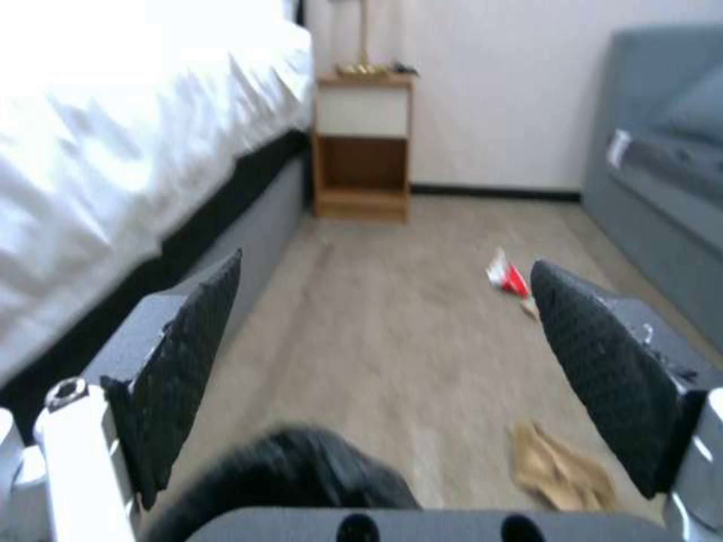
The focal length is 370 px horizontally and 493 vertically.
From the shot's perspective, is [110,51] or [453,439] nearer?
[110,51]

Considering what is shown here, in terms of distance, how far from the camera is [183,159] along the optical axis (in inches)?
25.37

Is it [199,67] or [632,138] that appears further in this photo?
[632,138]

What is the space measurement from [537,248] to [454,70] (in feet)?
2.374

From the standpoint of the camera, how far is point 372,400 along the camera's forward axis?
2.660ft

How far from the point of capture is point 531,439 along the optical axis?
68.1cm

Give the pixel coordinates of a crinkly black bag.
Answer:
[301, 473]

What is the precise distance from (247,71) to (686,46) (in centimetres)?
162.4

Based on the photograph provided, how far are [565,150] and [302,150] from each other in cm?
122.5

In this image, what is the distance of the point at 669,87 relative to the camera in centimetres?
142.8

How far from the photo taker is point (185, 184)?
2.149 ft

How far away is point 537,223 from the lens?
5.165 ft

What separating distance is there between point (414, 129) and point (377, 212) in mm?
416

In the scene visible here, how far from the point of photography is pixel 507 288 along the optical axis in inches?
46.22

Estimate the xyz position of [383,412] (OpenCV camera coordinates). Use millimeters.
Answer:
(51, 230, 785)

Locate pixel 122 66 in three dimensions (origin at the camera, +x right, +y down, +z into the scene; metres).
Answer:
(-0.341, -0.218, 0.524)

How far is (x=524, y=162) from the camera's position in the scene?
1757 millimetres

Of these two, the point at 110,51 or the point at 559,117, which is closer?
the point at 110,51
